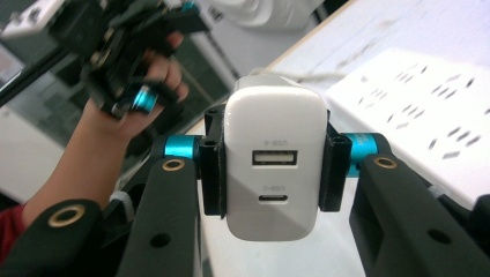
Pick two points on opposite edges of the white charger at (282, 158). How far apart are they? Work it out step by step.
True span ~ 3.2 cm
Edges: (227, 158), (321, 158)
Apparent span = 321 - 227 = 94 px
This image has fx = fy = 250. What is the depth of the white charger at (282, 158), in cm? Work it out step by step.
Depth = focal length * true span / apparent span = 250 * 3.2 / 94 = 8.5 cm
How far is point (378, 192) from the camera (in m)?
0.064
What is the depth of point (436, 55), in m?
0.263
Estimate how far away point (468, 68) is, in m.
0.187
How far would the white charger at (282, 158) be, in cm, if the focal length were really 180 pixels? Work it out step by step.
Depth = focal length * true span / apparent span = 180 * 3.2 / 94 = 6.1 cm
